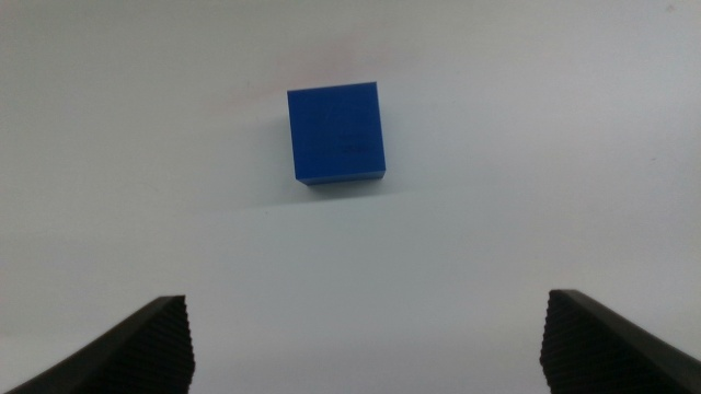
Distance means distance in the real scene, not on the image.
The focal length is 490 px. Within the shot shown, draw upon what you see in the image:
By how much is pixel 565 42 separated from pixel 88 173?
0.314 meters

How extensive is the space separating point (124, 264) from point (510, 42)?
11.07 inches

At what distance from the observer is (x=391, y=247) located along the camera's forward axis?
307mm

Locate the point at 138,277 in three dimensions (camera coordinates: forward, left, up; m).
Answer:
(0.311, 0.128, -0.049)

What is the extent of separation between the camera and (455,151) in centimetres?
31.0

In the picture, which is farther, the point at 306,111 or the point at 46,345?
the point at 46,345

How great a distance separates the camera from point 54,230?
316 mm

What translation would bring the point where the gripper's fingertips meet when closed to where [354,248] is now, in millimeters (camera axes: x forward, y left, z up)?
(189, 0, 1)

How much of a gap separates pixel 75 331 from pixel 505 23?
332mm

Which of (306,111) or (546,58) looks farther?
(546,58)

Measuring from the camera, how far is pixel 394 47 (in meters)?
0.316

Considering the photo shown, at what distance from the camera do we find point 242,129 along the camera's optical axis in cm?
31.6

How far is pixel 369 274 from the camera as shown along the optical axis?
1.008ft

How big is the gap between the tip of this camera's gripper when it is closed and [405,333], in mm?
195

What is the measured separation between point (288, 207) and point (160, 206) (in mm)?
81

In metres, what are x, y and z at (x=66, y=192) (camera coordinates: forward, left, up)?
(0.318, 0.177, 0.005)

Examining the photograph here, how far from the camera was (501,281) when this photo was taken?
0.304 meters

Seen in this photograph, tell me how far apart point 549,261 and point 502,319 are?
1.80 inches

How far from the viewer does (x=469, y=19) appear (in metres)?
0.316

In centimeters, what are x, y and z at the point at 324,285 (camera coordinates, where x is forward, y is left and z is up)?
(30.8, 1.1, -5.3)

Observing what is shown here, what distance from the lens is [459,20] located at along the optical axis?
1.039 ft

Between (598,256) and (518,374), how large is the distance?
0.087 m

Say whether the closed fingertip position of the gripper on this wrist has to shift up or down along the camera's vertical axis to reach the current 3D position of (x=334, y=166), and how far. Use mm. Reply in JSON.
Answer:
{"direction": "up", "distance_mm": 50}

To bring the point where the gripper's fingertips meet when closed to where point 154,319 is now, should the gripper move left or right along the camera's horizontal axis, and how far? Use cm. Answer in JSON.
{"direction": "left", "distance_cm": 4.6}
